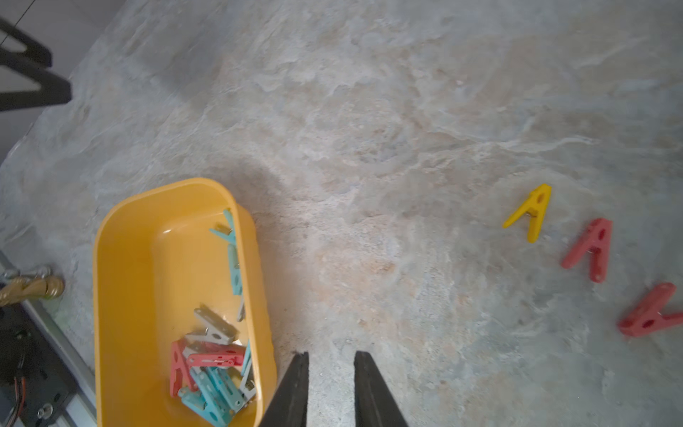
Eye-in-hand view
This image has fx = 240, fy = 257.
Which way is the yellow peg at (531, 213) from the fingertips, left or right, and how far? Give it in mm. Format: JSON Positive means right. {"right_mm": 203}
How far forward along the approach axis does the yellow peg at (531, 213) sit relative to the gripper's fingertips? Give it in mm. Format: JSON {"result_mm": 162}
